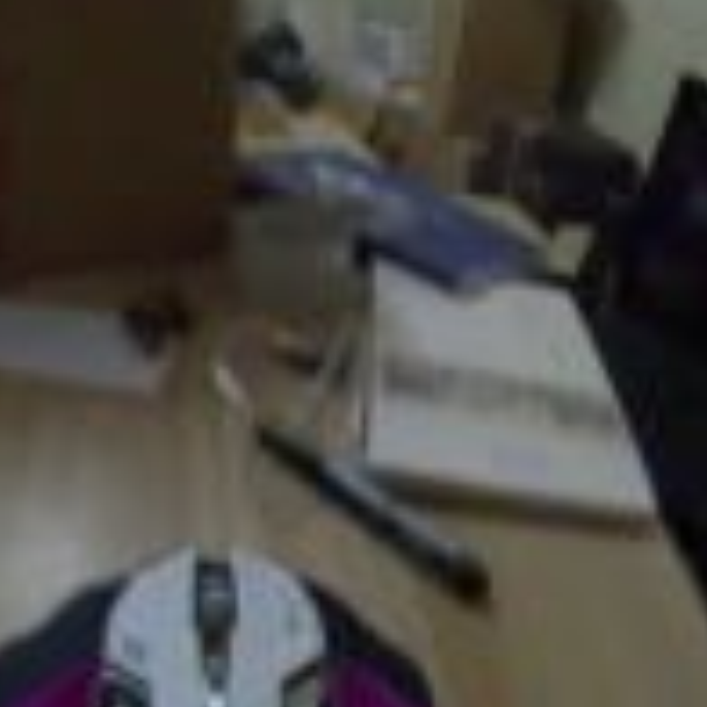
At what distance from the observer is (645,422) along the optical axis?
923 millimetres

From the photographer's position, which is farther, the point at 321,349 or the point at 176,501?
the point at 321,349

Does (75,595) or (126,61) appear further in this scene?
(126,61)

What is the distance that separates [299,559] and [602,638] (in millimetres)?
155

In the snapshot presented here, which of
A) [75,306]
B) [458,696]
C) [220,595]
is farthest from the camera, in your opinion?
[75,306]

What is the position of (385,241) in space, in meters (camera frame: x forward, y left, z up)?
(0.507, -0.029, 0.090)

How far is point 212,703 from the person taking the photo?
0.11m

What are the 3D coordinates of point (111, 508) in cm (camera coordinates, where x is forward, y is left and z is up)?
(28.2, 11.5, -7.4)

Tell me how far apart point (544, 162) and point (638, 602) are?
1.53 meters

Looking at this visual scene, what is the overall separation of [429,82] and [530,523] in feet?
7.10

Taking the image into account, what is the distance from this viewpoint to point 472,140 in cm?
205.0

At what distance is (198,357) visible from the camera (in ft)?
1.29

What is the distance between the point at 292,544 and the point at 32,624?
0.407 feet

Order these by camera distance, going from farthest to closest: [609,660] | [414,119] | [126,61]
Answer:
[414,119], [126,61], [609,660]

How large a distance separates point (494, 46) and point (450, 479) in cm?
191.4

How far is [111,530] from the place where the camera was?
270mm

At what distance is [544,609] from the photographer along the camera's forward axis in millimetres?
276

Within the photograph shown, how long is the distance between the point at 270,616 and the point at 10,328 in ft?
1.16

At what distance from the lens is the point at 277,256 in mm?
438

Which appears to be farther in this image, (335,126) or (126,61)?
(335,126)

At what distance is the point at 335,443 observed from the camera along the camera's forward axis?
1.136 feet

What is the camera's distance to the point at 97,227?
450mm

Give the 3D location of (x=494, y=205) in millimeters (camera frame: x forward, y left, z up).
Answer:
(1606, -381, 388)
